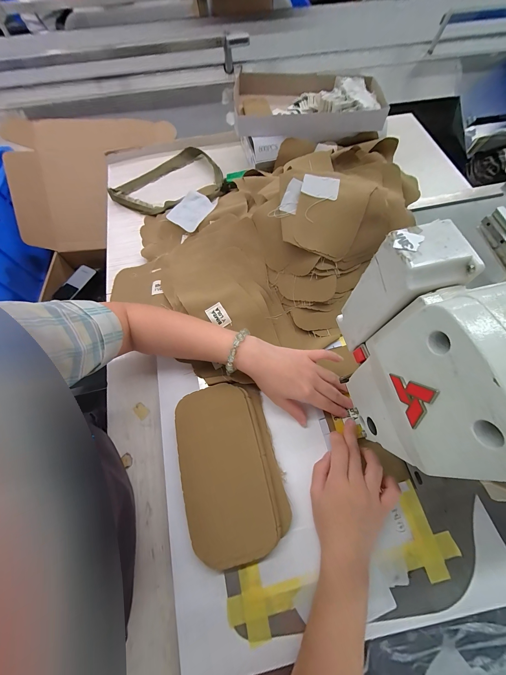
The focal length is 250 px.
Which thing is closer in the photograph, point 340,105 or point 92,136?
point 340,105

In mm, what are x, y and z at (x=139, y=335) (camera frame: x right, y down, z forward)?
(-158, -3, 342)

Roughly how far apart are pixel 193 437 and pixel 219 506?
0.086 meters

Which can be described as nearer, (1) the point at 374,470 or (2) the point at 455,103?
(1) the point at 374,470

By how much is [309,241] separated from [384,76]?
44.28 inches

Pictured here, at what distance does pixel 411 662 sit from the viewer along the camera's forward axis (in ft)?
0.929

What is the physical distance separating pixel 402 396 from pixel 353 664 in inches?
10.56

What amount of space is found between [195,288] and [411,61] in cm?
132.6

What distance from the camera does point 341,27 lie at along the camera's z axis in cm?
104.4

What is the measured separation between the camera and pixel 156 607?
29.4 centimetres

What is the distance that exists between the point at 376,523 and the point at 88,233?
115.9 centimetres

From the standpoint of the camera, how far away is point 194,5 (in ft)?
3.475

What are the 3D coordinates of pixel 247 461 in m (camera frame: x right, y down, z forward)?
(-0.007, 0.160, 0.316)

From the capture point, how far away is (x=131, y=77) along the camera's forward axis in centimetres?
80.3

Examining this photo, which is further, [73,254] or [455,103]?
[455,103]

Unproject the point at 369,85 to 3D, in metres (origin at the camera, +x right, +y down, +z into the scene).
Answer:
(0.275, -0.594, 0.580)

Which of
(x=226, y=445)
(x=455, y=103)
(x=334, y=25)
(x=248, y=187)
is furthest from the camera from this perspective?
(x=334, y=25)

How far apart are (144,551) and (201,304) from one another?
34.0 cm

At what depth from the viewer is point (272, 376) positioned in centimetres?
32.0

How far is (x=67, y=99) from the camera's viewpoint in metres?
0.772

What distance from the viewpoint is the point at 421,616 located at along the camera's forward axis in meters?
0.274

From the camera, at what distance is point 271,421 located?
35.5 centimetres

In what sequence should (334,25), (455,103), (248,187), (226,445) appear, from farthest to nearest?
(334,25) → (455,103) → (248,187) → (226,445)
